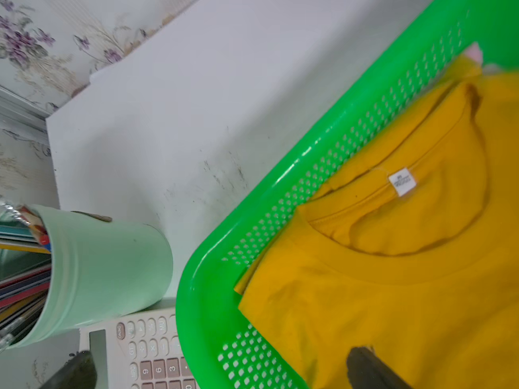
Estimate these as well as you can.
If the gripper were to line up with the edge shows near column 474, row 53, would it shift left or right?
Answer:
Right.
If the gripper were to line up with the pink calculator near column 156, row 379, would it shift left or right?
Answer:
Left.
If the gripper were to line up with the mustard yellow folded t-shirt near column 446, row 305, would it shift left or right?
Answer:
Right.
If the gripper were to line up with the pale green pencil cup near column 102, row 272, would it shift left or right?
Answer:
Left.
